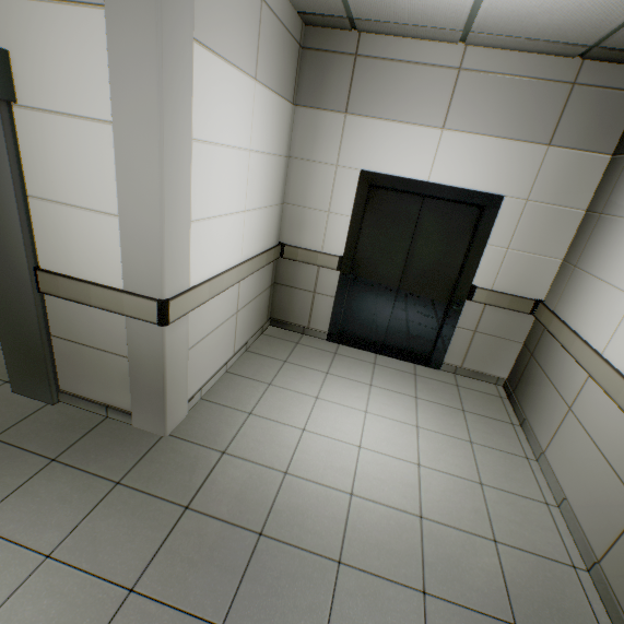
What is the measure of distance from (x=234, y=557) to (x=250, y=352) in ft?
7.64

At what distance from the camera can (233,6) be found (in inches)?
91.2

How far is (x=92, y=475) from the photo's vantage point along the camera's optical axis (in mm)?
2285

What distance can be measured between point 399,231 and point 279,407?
241cm

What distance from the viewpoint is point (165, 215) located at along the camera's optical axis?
2.08 metres

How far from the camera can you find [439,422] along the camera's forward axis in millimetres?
3412

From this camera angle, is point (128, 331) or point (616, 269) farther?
point (616, 269)

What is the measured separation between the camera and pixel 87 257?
2.32 m

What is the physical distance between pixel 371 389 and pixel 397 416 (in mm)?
457

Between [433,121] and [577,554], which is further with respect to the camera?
[433,121]

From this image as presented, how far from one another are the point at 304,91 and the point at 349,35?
2.07 ft

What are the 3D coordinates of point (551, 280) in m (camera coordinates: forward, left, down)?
(3.77, -2.59, -0.33)

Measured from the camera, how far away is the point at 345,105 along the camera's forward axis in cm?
371

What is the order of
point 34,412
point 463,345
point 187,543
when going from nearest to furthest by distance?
point 187,543 → point 34,412 → point 463,345

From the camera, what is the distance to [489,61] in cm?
331

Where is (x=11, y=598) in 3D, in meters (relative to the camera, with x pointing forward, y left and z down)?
(1.63, 1.43, 1.37)

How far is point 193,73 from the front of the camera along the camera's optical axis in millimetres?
2090

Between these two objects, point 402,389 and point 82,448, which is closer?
point 82,448

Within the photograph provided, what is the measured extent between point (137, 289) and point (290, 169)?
97.4 inches

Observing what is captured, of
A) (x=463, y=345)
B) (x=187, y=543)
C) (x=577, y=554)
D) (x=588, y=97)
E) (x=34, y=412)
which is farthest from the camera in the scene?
(x=463, y=345)

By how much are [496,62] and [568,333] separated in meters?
2.56

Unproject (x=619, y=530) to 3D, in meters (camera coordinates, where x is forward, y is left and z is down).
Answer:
(2.07, -1.88, 1.34)

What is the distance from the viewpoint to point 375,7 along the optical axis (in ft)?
9.50
